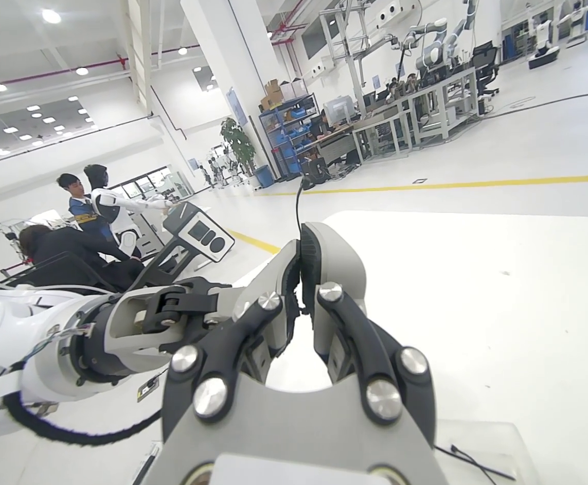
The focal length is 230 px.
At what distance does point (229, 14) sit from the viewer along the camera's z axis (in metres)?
3.972

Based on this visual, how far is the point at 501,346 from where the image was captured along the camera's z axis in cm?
25.6

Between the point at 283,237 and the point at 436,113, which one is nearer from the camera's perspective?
the point at 283,237

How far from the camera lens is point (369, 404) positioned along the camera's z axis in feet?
0.182

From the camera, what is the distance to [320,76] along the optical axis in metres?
5.589

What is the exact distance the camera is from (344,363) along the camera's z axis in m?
0.077

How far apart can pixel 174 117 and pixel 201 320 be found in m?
7.908

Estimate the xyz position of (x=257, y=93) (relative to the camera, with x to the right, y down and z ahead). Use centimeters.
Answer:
(-71.3, -294.8, 444.1)

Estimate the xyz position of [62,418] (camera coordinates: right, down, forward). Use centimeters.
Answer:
(-148.2, 112.9, 154.7)

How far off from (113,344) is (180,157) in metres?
7.671

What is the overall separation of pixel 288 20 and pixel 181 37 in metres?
2.721

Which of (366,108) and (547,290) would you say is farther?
(366,108)

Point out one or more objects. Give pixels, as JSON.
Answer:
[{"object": "zip tie", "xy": [298, 203]}]

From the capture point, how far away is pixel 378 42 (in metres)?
4.550

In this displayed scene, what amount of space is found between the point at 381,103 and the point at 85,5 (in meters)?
5.902

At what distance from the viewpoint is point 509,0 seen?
13.561 feet

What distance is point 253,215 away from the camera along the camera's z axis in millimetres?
3993

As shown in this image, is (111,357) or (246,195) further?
(246,195)
